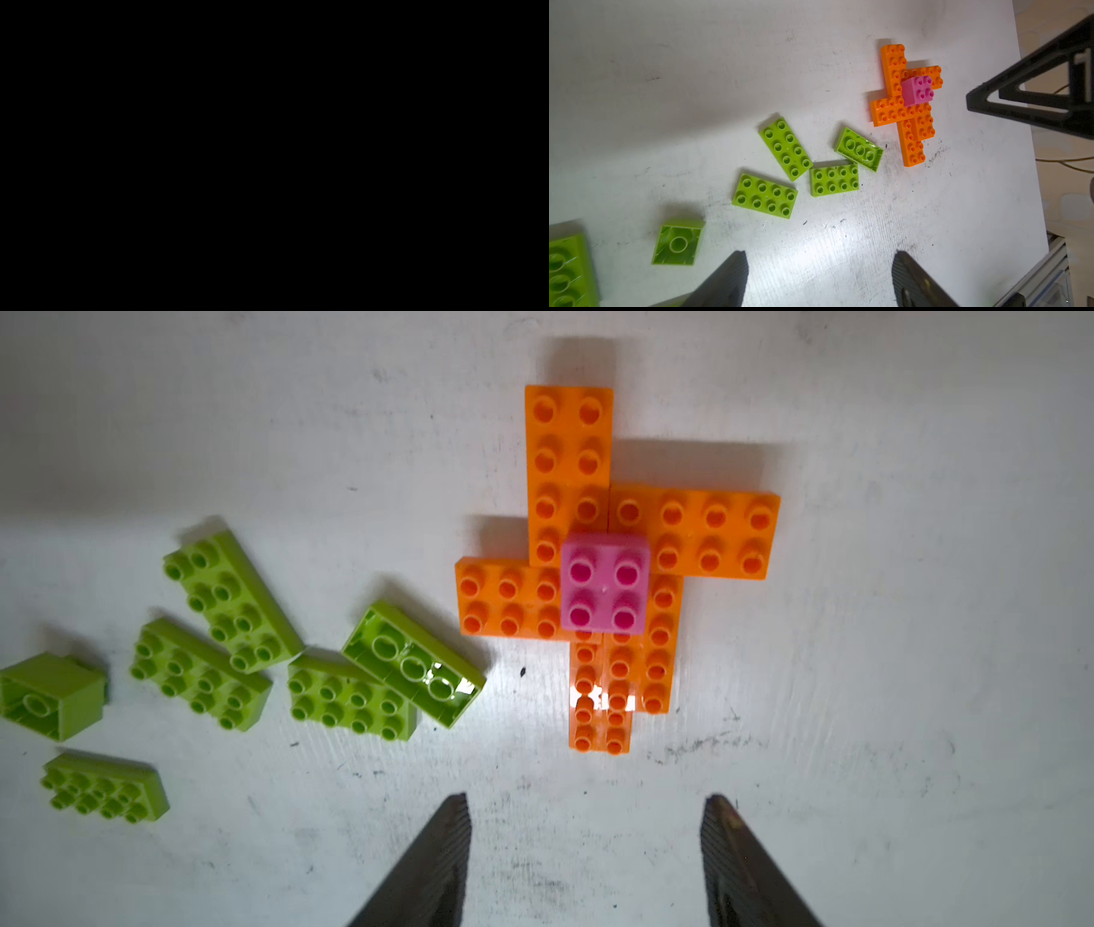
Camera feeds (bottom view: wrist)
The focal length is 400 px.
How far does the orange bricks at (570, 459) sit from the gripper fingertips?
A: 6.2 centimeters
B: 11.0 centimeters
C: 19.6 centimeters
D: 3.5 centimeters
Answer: B
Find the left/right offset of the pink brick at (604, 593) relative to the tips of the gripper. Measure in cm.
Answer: 0.6 centimeters right
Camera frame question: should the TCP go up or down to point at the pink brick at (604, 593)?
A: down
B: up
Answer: B
